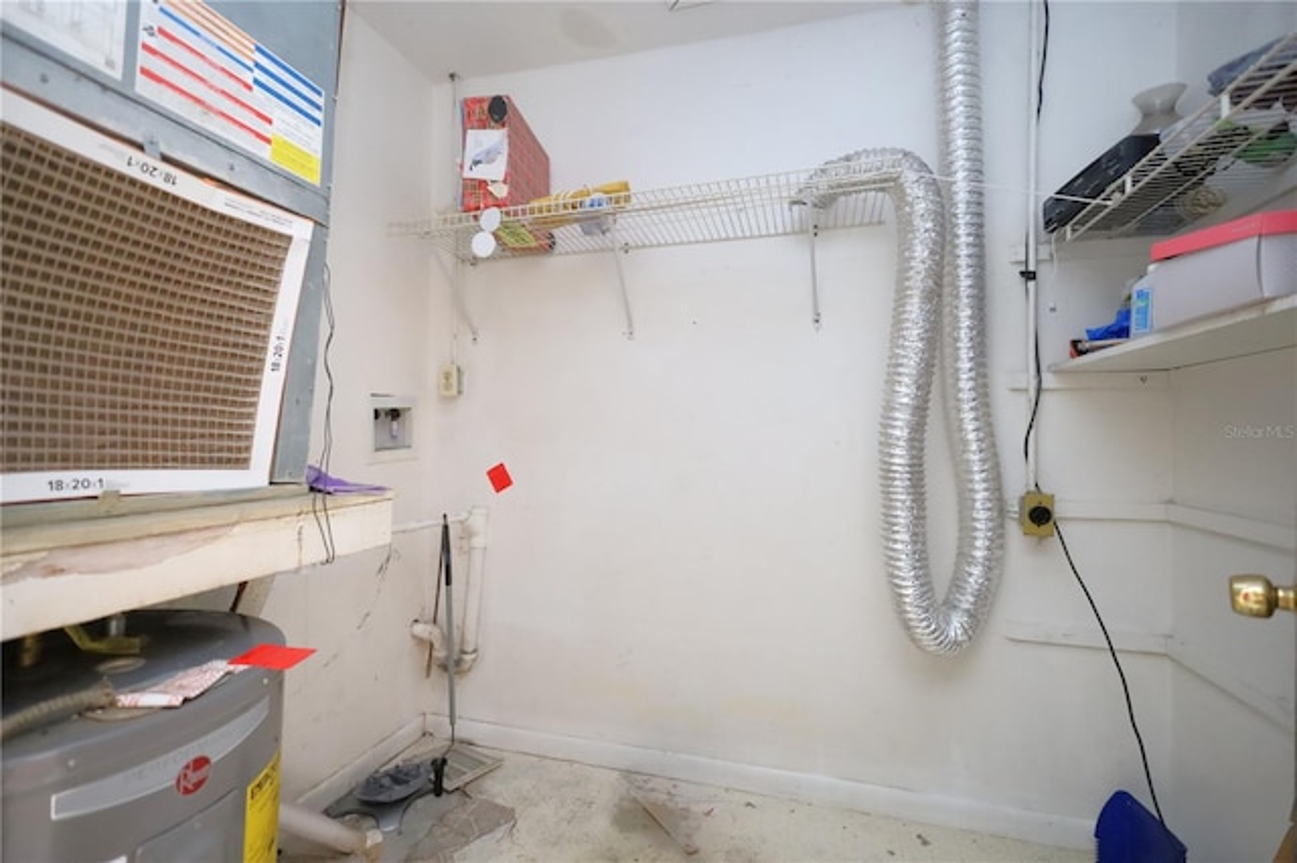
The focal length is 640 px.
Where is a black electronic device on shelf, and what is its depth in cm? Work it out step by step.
Location: (1095, 179)
Endpoints: (1044, 221), (1154, 134)
Size in the image = √((1154 − 1044)² + (221 − 134)²) = 140 px
Real size ≈ 34.4 cm
Distance from the camera = focal length × real size ÷ size in the image = 640 × 34.4 ÷ 140 = 157.3 cm
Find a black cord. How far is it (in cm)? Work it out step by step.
Location: (1058, 529)
Endpoints: (1046, 1), (1162, 827)
Size in the image = √((1162 − 1046)² + (827 − 1)²) = 834 px
Real size ≈ 248.8 cm
Distance from the camera = focal length × real size ÷ size in the image = 640 × 248.8 ÷ 834 = 190.9 cm
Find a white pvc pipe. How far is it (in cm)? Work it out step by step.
Location: (471, 594)
Endpoints: (456, 671), (473, 507)
Size in the image = √((473 − 456)² + (671 − 507)²) = 165 px
Real size ≈ 61.0 cm
Distance from the camera = focal length × real size ÷ size in the image = 640 × 61.0 ÷ 165 = 236.6 cm
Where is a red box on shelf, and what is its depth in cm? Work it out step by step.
Location: (499, 157)
Endpoints: (487, 96), (509, 205)
Size in the image = √((509 − 487)² + (205 − 96)²) = 111 px
Real size ≈ 34.3 cm
Distance from the camera = focal length × real size ÷ size in the image = 640 × 34.3 ÷ 111 = 197.8 cm
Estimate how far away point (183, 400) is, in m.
1.157
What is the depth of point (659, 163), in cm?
220.7
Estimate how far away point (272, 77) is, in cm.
121.4
